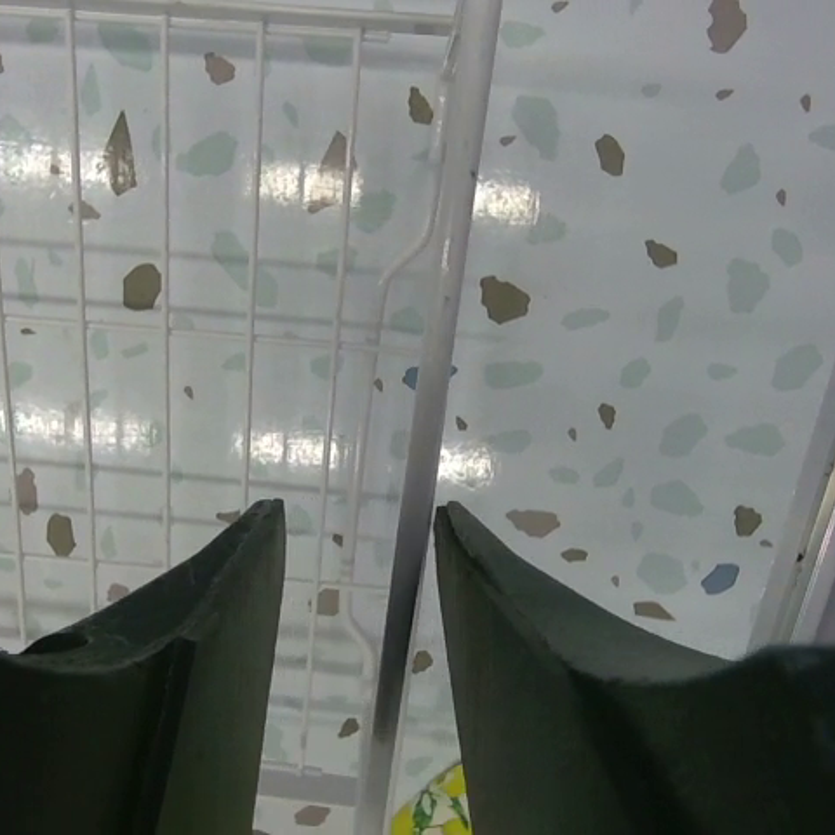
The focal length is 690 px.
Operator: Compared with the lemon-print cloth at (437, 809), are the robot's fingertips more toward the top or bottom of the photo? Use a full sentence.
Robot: The robot's fingertips are nearer the top of the photo than the lemon-print cloth at (437, 809).
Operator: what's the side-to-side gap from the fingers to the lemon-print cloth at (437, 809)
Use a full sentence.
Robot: The left/right displacement of the lemon-print cloth relative to the tool tip is 35 mm to the right.
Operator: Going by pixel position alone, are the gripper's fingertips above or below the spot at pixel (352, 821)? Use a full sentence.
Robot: The gripper's fingertips appear above the spot at pixel (352, 821) in the image.
